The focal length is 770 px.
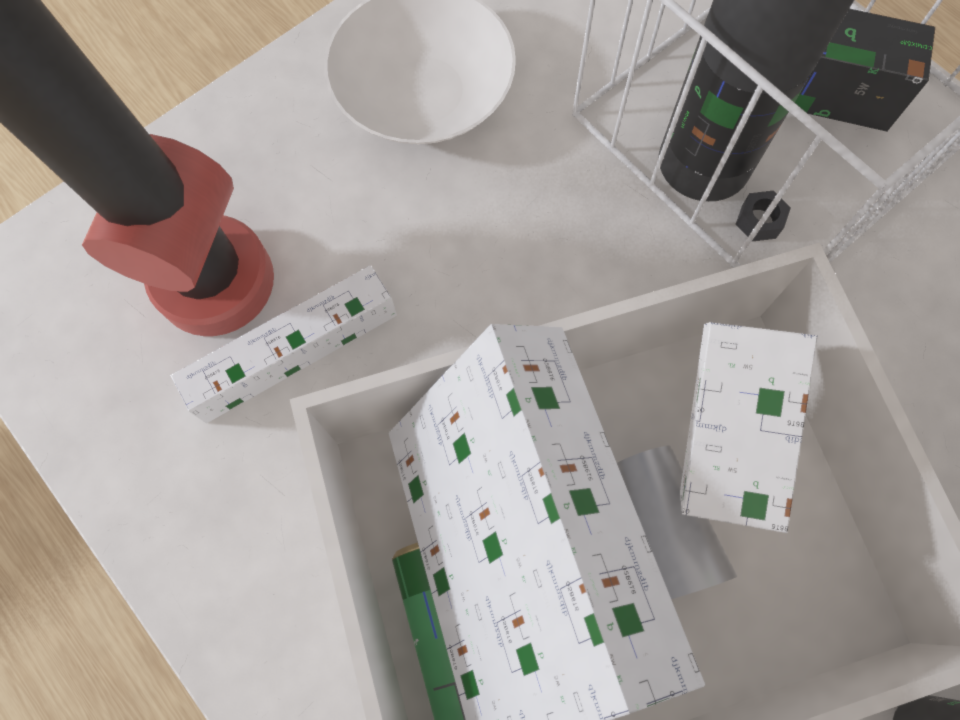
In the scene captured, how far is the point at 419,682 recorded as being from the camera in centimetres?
58.6

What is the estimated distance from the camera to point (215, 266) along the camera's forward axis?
2.043 feet

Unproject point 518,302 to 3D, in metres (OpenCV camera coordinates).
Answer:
(0.034, -0.051, 0.686)

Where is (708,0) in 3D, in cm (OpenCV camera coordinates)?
(23.3, -36.7, 78.9)

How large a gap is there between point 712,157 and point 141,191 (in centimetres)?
44.7

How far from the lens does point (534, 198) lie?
2.360ft

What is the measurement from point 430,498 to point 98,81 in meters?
0.334

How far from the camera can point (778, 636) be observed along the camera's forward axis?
1.944ft

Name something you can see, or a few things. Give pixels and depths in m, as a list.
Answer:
- cup (671, 531): 0.557 m

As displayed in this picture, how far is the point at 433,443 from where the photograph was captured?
1.785ft

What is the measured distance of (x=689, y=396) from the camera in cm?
65.4

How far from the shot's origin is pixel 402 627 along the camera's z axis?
0.598m

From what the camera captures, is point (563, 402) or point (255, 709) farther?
point (255, 709)

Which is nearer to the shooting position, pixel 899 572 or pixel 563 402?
pixel 563 402

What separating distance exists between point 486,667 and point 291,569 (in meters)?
0.201

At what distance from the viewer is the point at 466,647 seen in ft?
1.669

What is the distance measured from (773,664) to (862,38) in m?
0.535
